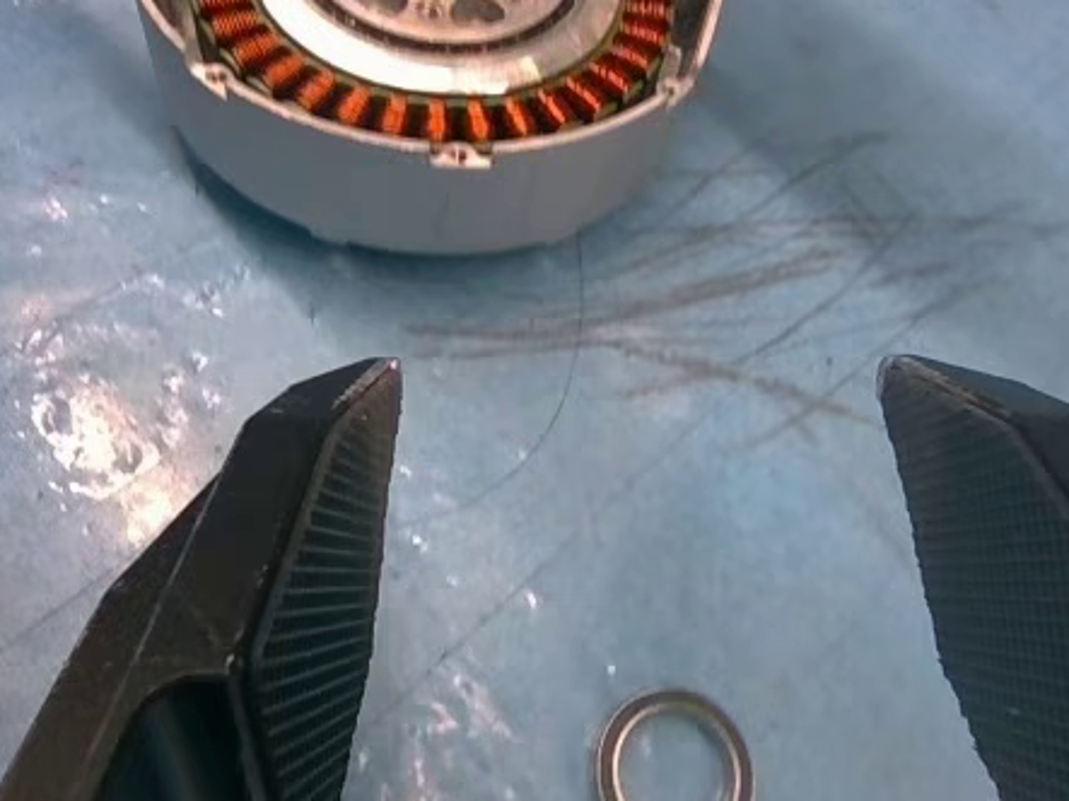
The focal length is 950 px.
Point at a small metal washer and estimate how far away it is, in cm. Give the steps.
Position in the image: (696, 708)
Opposite edges: (597, 773), (751, 773)
Span in pixels = 751 - 597 = 154 px
Actual span ≈ 2.1 cm
Depth = focal length * actual span / span in pixels = 950 * 2.1 / 154 = 13.0 cm
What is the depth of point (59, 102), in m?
0.169
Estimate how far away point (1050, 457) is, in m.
0.074
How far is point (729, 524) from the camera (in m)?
0.145
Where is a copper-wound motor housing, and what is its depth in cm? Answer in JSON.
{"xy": [486, 129], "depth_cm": 14.7}
